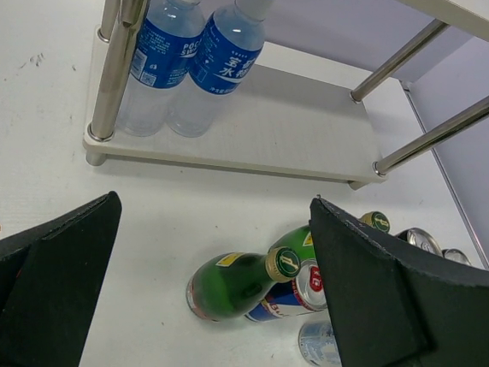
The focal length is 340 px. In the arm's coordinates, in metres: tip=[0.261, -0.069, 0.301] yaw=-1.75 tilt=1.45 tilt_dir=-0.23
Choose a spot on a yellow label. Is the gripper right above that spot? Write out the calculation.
Yellow label: pixel (229, 259)
Spot straight below the gripper: (112, 303)
Error right in the picture ≈ 0.094 m
Error up in the picture ≈ 0.034 m
Picture right, in the arm's axes = (cos(yaw), sin(yaw)) = (cos(-1.75), sin(-1.75)) = (-0.178, -0.984)
Picture up, in the arm's axes = (-sin(yaw), cos(yaw)) = (0.984, -0.178)
Move = error right × picture right + error up × picture up = 0.094 × (-0.178, -0.984) + 0.034 × (0.984, -0.178) = (0.017, -0.099) m
New position = tip + move = (0.261, -0.069) + (0.017, -0.099) = (0.278, -0.168) m
Length of the move = √(0.017² + (-0.099)²) = 0.100 m
Lined up (within 0.02 m)? 0.100 ≥ 0.02, so no
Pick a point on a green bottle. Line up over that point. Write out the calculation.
Green bottle: pixel (232, 281)
Spot straight below the gripper: (112, 303)
Error right in the picture ≈ 0.094 m
Error up in the picture ≈ 0.011 m
Picture right, in the arm's axes = (cos(yaw), sin(yaw)) = (cos(-1.75), sin(-1.75)) = (-0.178, -0.984)
Picture up, in the arm's axes = (-sin(yaw), cos(yaw)) = (0.984, -0.178)
Move = error right × picture right + error up × picture up = 0.094 × (-0.178, -0.984) + 0.011 × (0.984, -0.178) = (-0.006, -0.094) m
New position = tip + move = (0.261, -0.069) + (-0.006, -0.094) = (0.255, -0.163) m
Length of the move = √((-0.006)² + (-0.094)²) = 0.094 m
Lined up already (within 0.02 m)? 0.094 ≥ 0.02, so no
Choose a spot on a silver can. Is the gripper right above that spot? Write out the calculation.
Silver can: pixel (415, 236)
Spot straight below the gripper: (112, 303)
Error right in the picture ≈ 0.333 m
Error up in the picture ≈ 0.085 m
Picture right, in the arm's axes = (cos(yaw), sin(yaw)) = (cos(-1.75), sin(-1.75)) = (-0.178, -0.984)
Picture up, in the arm's axes = (-sin(yaw), cos(yaw)) = (0.984, -0.178)
Move = error right × picture right + error up × picture up = 0.333 × (-0.178, -0.984) + 0.085 × (0.984, -0.178) = (0.024, -0.343) m
New position = tip + move = (0.261, -0.069) + (0.024, -0.343) = (0.285, -0.412) m
Length of the move = √(0.024² + (-0.343)²) = 0.344 m
Lined up (within 0.02 m)? 0.344 ≥ 0.02, so no
